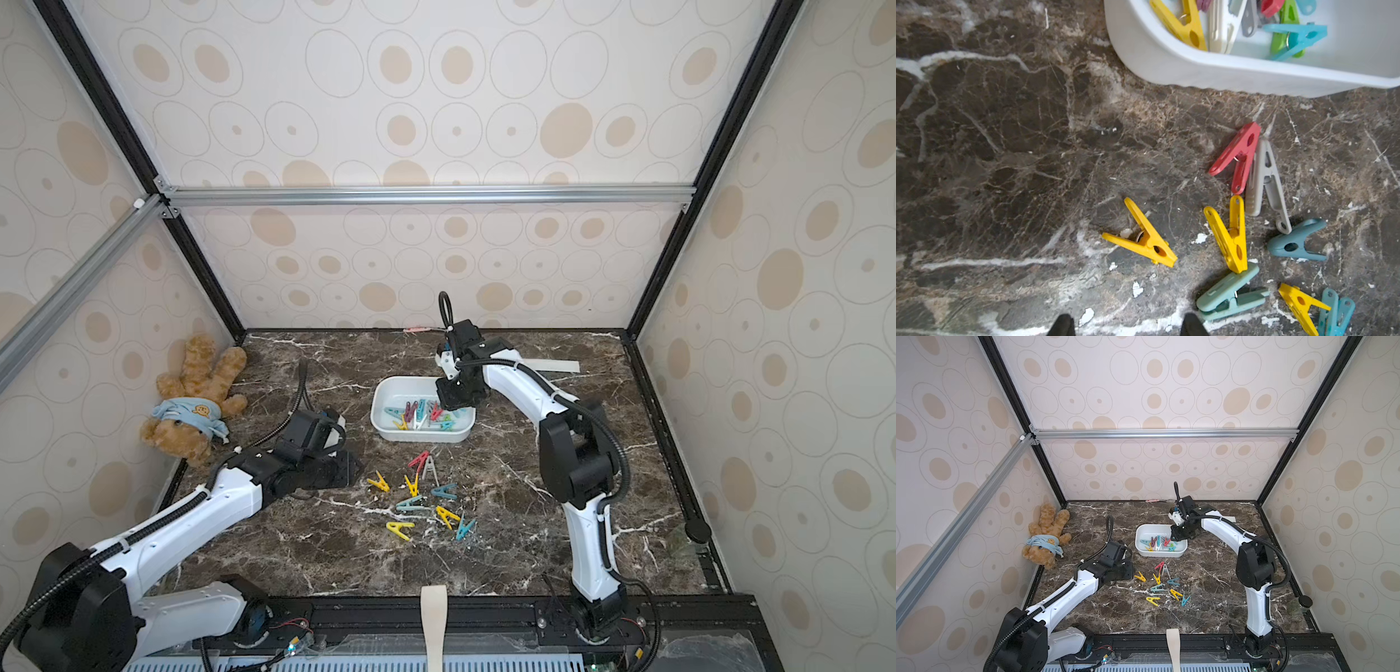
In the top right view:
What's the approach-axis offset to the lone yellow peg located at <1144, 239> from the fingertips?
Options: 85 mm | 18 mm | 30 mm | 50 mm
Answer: 85 mm
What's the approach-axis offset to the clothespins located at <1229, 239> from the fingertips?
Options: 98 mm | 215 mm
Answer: 98 mm
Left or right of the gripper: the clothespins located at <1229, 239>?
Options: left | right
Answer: right
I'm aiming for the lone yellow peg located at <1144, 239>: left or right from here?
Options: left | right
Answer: right
